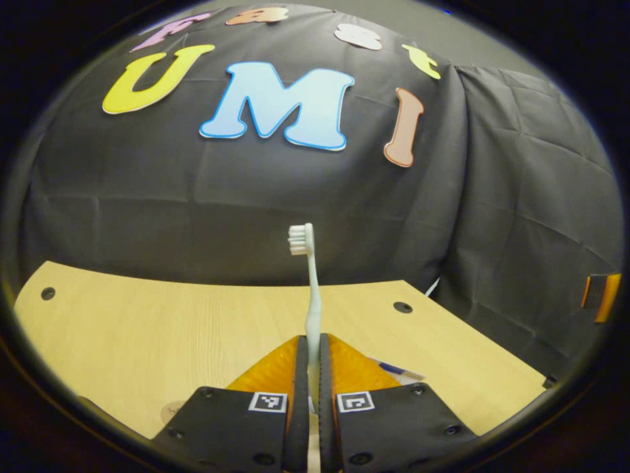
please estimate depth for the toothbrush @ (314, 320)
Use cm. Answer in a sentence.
The range from the camera to the toothbrush @ (314, 320) is 12.8 centimetres.
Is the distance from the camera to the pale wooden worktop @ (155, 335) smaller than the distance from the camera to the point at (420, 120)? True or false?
true
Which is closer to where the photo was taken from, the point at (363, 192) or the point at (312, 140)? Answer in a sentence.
Of the point at (363, 192) and the point at (312, 140), the camera is closer to the point at (312, 140).
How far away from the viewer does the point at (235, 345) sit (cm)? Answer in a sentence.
From the viewpoint of this photo, the point at (235, 345) is 29.6 centimetres away.
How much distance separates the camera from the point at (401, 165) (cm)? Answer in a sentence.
The point at (401, 165) sits 63.7 centimetres from the camera.
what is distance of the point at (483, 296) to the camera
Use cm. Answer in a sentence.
From the look of it, the point at (483, 296) is 61.0 centimetres from the camera.
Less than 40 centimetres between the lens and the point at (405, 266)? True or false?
false
